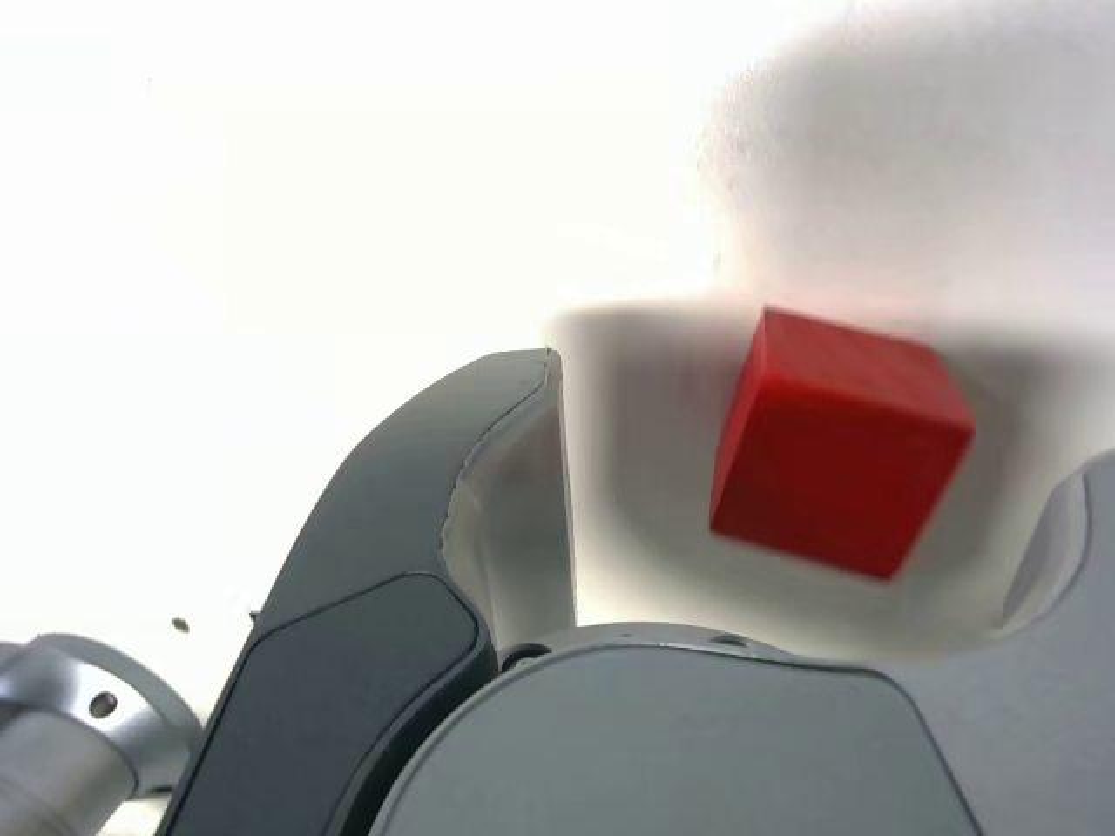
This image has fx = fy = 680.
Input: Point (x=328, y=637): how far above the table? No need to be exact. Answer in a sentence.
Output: Point (x=328, y=637) is 12 cm above the table.
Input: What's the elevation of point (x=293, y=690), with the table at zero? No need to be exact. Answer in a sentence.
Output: Measured up from the table, point (x=293, y=690) is at 12 cm.
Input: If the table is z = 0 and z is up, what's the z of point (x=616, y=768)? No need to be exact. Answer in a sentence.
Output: Relative to the table, the height of point (x=616, y=768) is 13 cm.
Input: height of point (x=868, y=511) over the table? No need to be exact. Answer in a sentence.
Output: Measured up from the table, point (x=868, y=511) is at 4 cm.
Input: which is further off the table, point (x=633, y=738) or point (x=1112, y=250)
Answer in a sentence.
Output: Of point (x=633, y=738) and point (x=1112, y=250), point (x=633, y=738) is higher.
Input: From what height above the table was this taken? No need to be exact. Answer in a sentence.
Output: The lens's height over the table is 16 cm.
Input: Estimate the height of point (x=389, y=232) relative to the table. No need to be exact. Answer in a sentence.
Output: Relative to the table, the height of point (x=389, y=232) is 0 cm.
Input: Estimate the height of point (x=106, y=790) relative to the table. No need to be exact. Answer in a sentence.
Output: Measured up from the table, point (x=106, y=790) is at 3 cm.
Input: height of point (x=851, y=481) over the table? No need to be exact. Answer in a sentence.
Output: Relative to the table, the height of point (x=851, y=481) is 4 cm.
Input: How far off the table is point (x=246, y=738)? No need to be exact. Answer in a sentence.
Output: Relative to the table, the height of point (x=246, y=738) is 13 cm.
